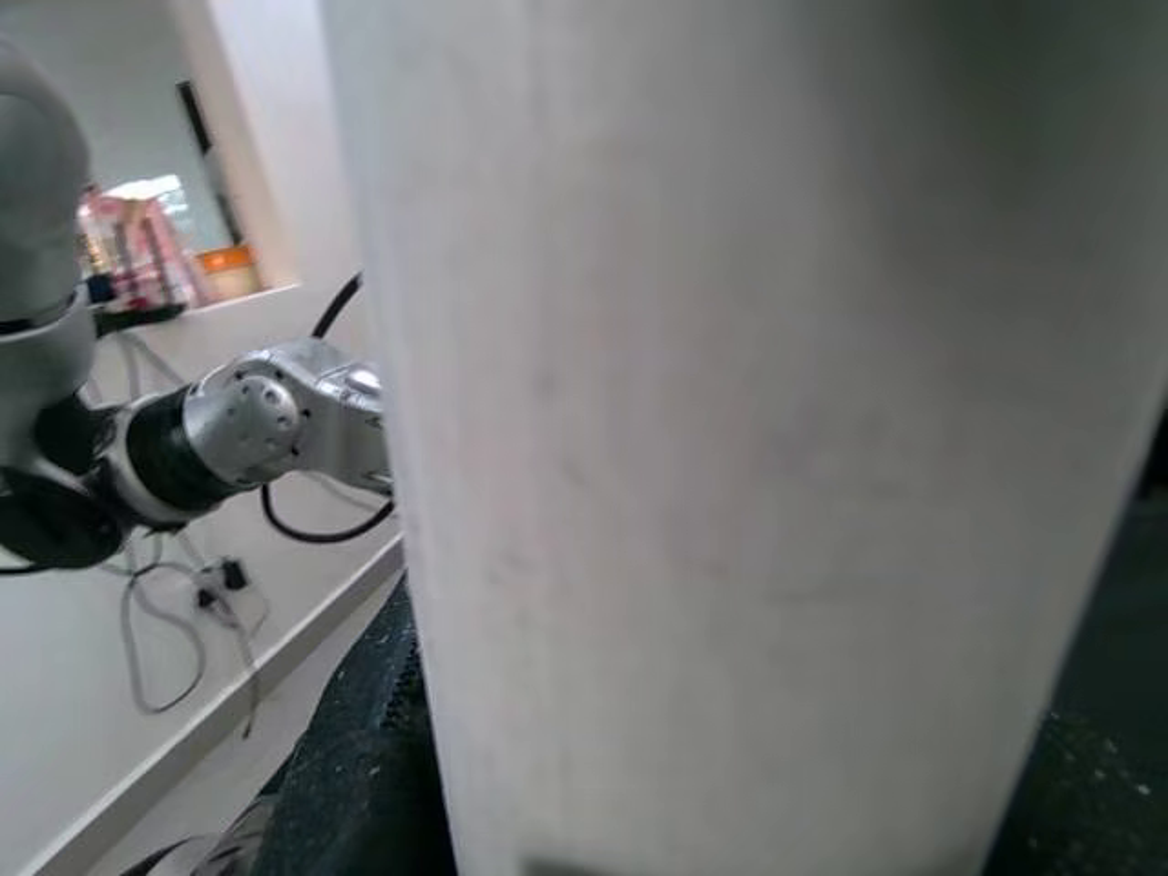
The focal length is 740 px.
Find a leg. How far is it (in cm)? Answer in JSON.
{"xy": [767, 418], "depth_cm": 4.7}
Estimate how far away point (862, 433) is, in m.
0.047
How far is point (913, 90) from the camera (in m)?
0.040
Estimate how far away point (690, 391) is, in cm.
4.7
